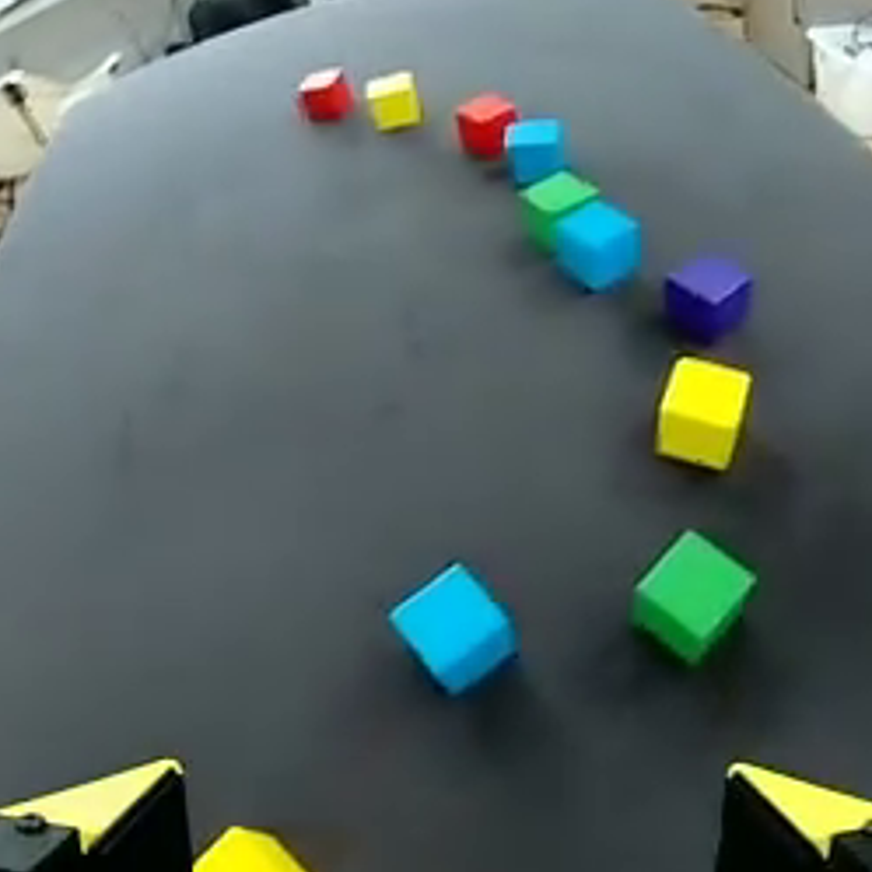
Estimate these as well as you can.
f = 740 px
Would you mind estimating how wide the blue cube located at x=453, y=621 is? I need it in cm. Answer: 3.2 centimeters.
Can you see whether the small green cube located at x=691, y=593 or the purple cube located at x=709, y=295 is farther from the camera? Answer: The purple cube.
Quick check: how far is the small green cube located at x=691, y=593 from the purple cube located at x=709, y=295? I need it in cm. Answer: 14.7 centimeters.
